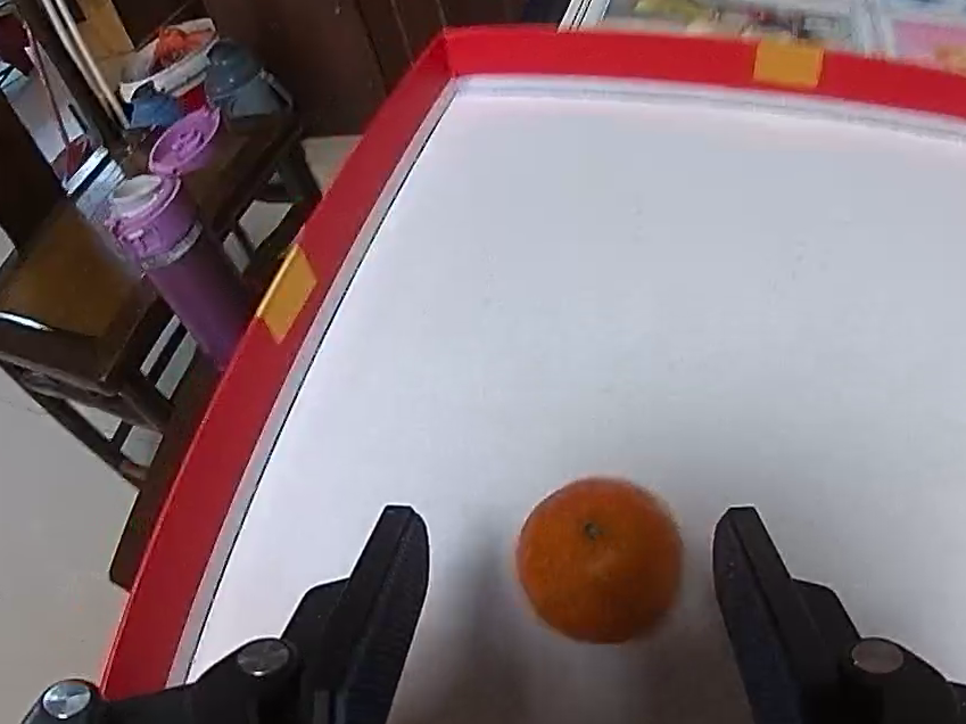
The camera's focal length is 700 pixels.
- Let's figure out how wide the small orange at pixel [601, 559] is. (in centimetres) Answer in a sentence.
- In reality, the small orange at pixel [601, 559] is 3.2 cm wide.
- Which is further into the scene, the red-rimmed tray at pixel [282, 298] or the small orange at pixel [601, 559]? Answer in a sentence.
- Between the red-rimmed tray at pixel [282, 298] and the small orange at pixel [601, 559], the one lying at greater depth is the red-rimmed tray.
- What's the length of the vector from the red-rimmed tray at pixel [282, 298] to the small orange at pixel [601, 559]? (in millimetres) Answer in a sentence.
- distance from the red-rimmed tray at pixel [282, 298] to the small orange at pixel [601, 559] is roughly 118 mm
